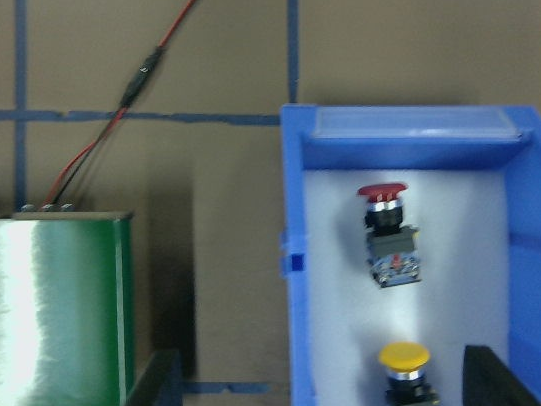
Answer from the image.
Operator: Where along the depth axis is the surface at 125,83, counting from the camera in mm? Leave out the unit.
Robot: 408
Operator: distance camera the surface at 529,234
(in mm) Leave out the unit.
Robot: 349
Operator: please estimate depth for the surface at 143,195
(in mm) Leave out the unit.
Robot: 411
